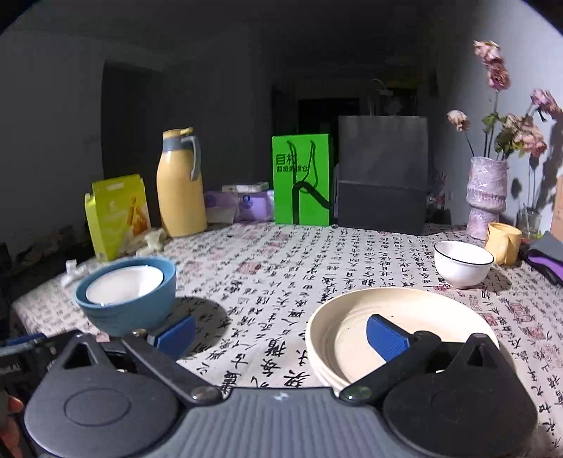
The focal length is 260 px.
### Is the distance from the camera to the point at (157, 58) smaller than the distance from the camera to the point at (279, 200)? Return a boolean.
false

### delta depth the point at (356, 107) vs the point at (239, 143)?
2.7 feet, approximately.

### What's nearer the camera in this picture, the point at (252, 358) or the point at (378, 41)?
The nearer one is the point at (252, 358).

